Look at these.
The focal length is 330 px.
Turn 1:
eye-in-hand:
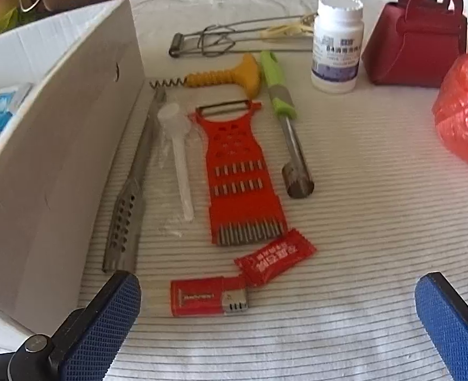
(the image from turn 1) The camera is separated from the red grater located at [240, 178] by 24.6 cm.
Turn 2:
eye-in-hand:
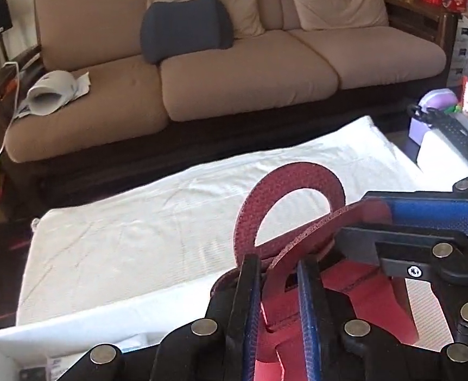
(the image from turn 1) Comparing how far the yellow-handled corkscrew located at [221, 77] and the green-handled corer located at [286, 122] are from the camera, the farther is the yellow-handled corkscrew.
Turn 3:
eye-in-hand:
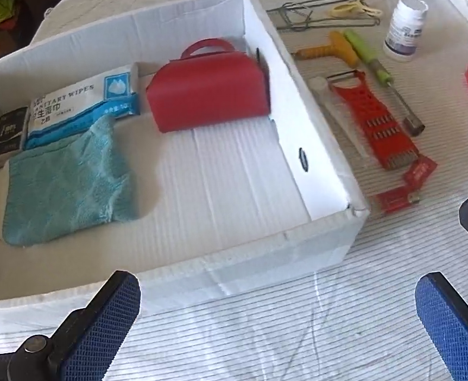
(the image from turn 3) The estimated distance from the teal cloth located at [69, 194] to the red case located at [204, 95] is 18.1 cm.
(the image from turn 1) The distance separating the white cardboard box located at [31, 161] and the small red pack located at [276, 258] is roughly 15.6 cm.
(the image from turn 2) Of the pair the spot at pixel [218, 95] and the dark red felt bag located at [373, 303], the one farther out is the spot at pixel [218, 95].
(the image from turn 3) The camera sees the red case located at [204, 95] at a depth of 32.9 cm.
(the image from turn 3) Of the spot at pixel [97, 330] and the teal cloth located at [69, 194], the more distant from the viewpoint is the teal cloth located at [69, 194].
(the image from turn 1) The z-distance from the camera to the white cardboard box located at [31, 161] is 15.9 cm.
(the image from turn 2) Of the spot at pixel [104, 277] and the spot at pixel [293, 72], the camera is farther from the spot at pixel [293, 72].
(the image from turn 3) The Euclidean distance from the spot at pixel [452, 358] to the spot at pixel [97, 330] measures 10.4 cm.
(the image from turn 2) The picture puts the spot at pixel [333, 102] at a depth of 122.4 cm.
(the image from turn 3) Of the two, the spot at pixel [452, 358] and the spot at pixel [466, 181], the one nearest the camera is the spot at pixel [452, 358].
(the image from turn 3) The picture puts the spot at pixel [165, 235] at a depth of 31.5 cm.
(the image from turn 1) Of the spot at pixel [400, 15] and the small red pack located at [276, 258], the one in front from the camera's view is the small red pack located at [276, 258].
